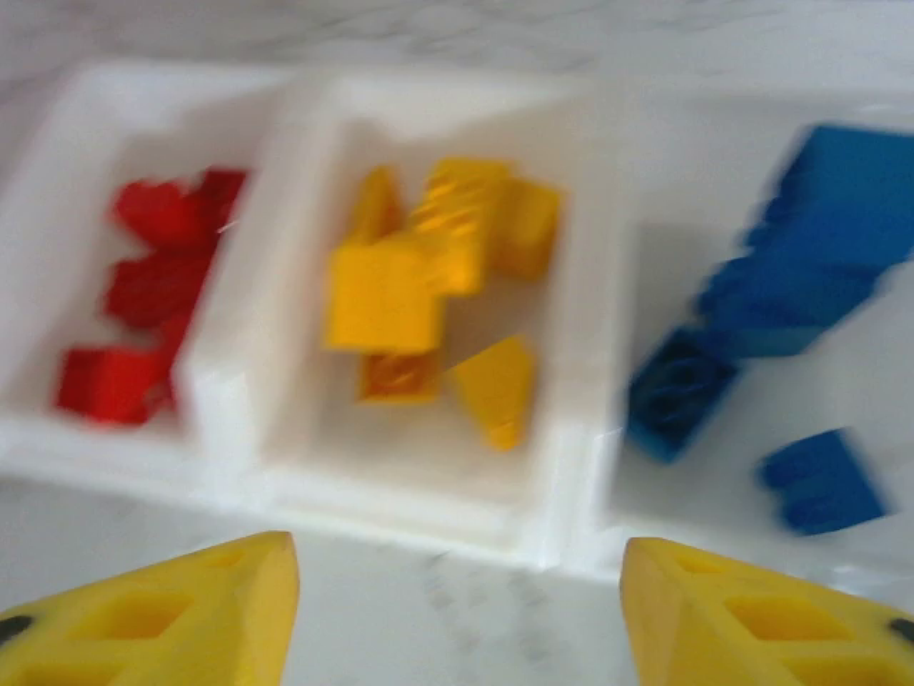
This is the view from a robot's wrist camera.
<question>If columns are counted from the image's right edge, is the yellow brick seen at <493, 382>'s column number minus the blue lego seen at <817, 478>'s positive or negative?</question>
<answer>Positive</answer>
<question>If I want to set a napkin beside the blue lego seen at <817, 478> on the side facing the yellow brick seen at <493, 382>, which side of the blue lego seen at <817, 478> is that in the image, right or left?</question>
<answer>Left</answer>
